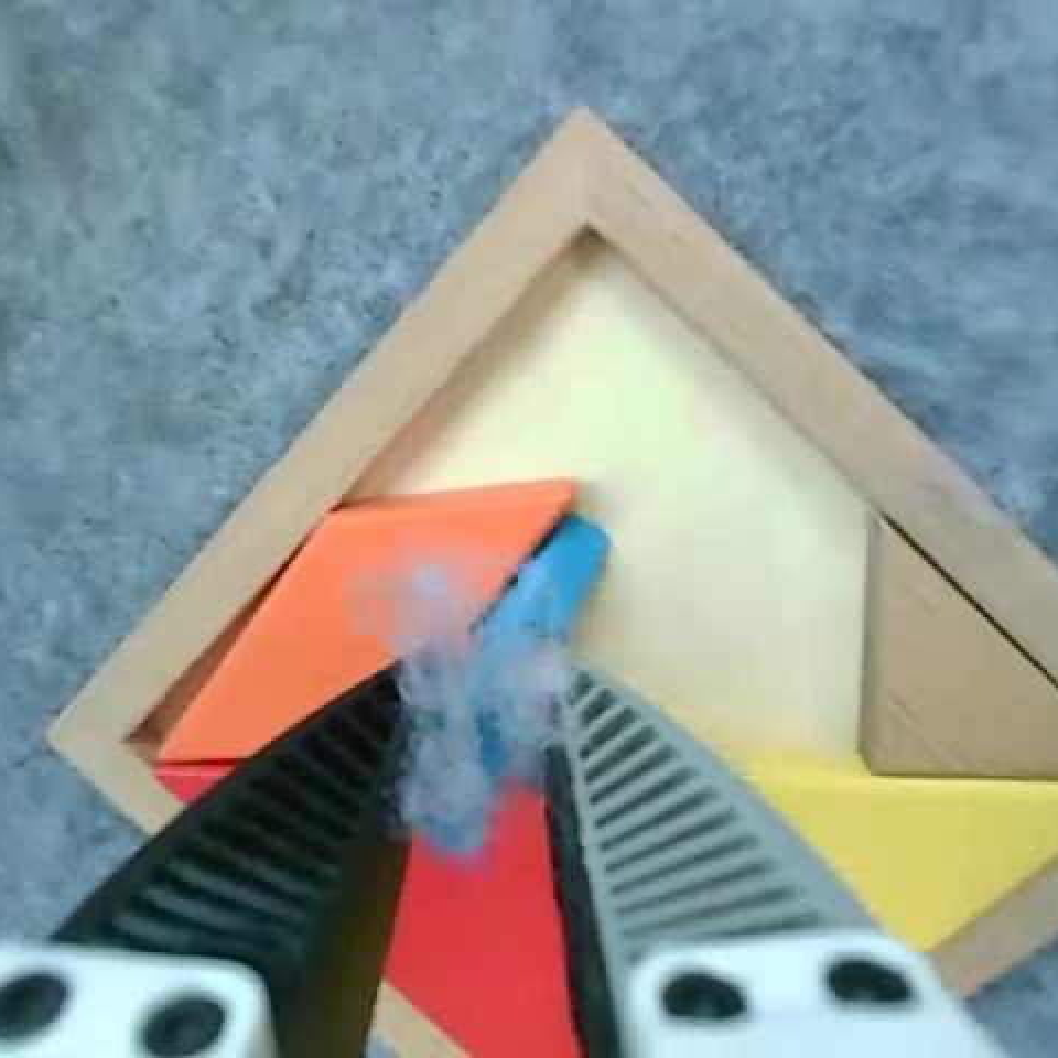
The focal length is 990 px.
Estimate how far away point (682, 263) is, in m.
0.121
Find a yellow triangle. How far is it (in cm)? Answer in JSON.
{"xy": [946, 838], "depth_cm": 13.3}
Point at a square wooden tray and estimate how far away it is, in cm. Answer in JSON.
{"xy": [441, 331], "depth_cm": 13.0}
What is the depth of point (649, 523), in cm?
13.6
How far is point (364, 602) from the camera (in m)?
0.137
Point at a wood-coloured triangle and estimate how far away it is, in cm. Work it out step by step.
Location: (957, 686)
Edges: (886, 773), (1010, 644)
Apparent span = sqrt((1010 - 886)**2 + (773 - 644)**2) = 179 px
Real span ~ 2.3 cm
Distance from the camera = focal length * real span / apparent span = 990 * 2.3 / 179 = 12.7 cm
